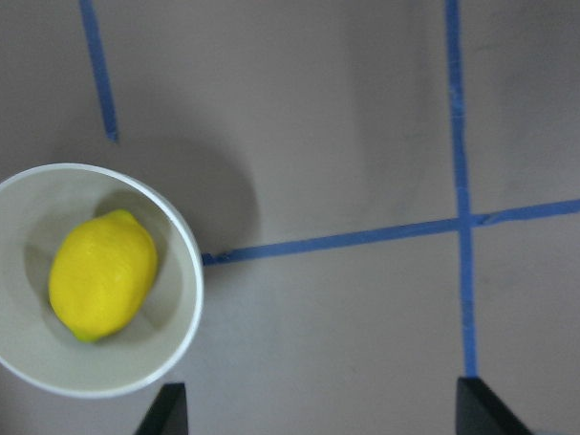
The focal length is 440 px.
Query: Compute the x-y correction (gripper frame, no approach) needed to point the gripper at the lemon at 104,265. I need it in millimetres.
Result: Left: 124 mm, then up: 23 mm
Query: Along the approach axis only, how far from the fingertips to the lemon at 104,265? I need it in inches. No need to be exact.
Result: About 5 in
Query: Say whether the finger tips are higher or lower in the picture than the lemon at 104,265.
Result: Lower
